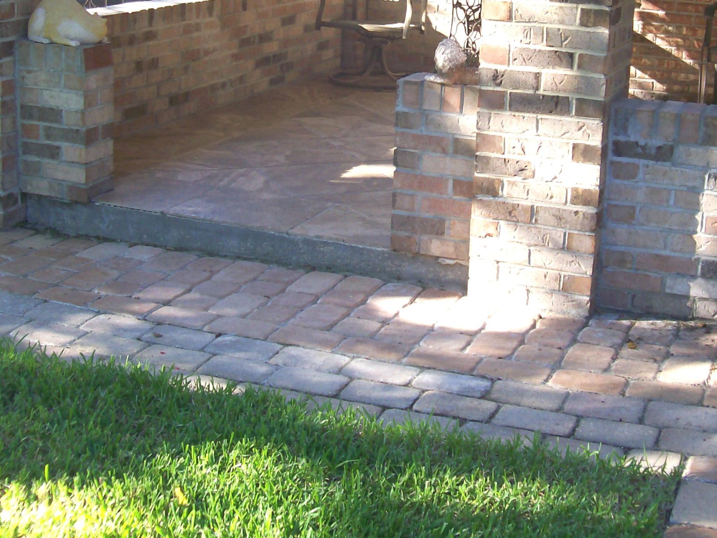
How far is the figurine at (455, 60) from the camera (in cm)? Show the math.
Endpoints: (444, 38), (460, 83)
Actual span ≈ 15.3 cm
Apparent span = √((460 - 444)² + (83 - 38)²) = 48 px
Focal length ≈ 1170 px
Distance from the camera = focal length × actual span / apparent span = 1170 × 15.3 / 48 = 372.9 cm
